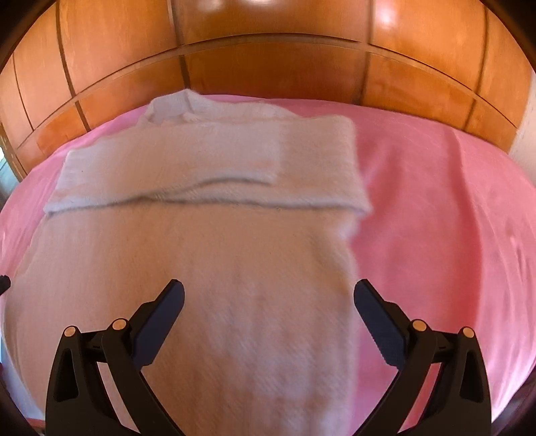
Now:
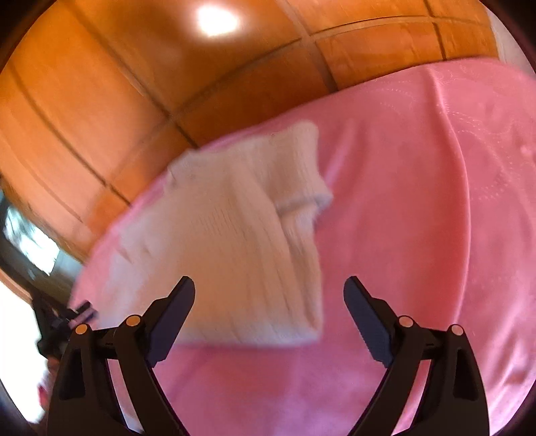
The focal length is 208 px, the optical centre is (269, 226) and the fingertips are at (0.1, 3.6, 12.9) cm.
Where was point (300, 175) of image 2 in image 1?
[345, 171]
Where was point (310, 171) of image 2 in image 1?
[353, 172]
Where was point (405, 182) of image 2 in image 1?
[430, 225]
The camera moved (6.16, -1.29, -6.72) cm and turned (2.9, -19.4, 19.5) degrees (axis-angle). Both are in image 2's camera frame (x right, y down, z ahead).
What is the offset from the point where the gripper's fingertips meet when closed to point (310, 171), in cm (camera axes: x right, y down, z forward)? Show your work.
Same point in image 1: (353, 172)
Lens distortion: small
With the camera's turn undone = (353, 172) rotated by (-2.9, 19.4, -19.5) degrees = (420, 130)
Disparity in x = 420 - 310 = 110 px
Pixels from centre = 420 - 269 = 151 px
Depth = (focal length · move right - pixels from centre · move ahead) / disparity = (208 · 6.16 - 151 · (-6.72)) / 110 = (1281.28 - (-1014.72)) / 110 = 2296 / 110 = 20.9 cm
Right of the camera ≈ 4.2 cm
Down from the camera ≈ -5.7 cm
Offset = (right, down, depth) - fingertips = (4.2, -5.7, 20.9) - (0.1, 3.6, 12.9) = (4.1, -9.3, 8.0) cm
Between the fingers? no
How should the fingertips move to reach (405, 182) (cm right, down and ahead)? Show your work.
Same point in image 1: (430, 225)
Lens distortion: too large to triangulate
Depth ≈ 16.7 cm
Right of the camera ≈ 13.2 cm
Down from the camera ≈ -4.2 cm
Offset = (right, down, depth) - fingertips = (13.2, -4.2, 16.7) - (0.1, 3.6, 12.9) = (13.1, -7.8, 3.8) cm
Between the fingers? no
